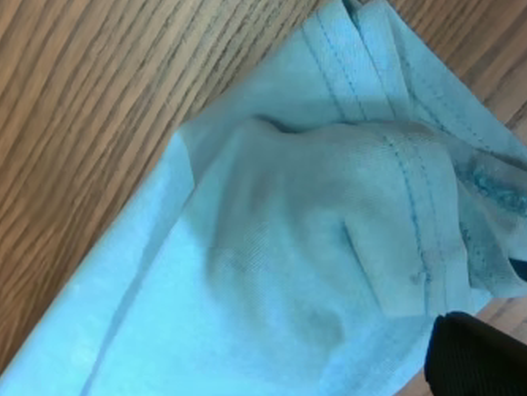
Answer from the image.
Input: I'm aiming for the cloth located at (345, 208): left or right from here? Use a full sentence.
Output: In this image, the cloth sits on the gripper's right.
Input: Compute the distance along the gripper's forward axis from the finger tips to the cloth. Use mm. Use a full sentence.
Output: The gripper's remaining advance to be level with the cloth is 65 mm.
